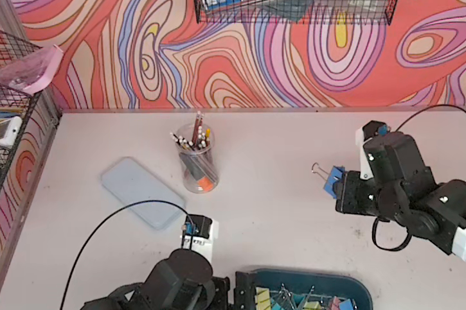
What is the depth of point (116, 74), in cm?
118.2
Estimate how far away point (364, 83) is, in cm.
121.0
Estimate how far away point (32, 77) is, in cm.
78.4
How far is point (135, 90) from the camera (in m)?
1.209
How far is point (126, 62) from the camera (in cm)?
115.6
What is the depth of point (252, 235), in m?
1.005
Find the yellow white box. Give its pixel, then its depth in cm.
(2, 126), 75.4 cm
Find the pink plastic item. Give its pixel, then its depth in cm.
(31, 73), 78.6 cm
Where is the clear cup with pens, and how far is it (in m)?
(194, 145), 0.945 m
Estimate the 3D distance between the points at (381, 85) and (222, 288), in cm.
76.4
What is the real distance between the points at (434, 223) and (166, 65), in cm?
79.9
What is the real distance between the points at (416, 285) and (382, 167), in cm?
41.9
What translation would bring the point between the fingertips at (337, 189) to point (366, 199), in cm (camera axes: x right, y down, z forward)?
2.1, 0.6, -12.9
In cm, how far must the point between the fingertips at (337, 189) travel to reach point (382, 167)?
20.7
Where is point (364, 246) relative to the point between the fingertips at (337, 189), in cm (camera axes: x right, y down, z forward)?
8.3, 13.0, 15.7
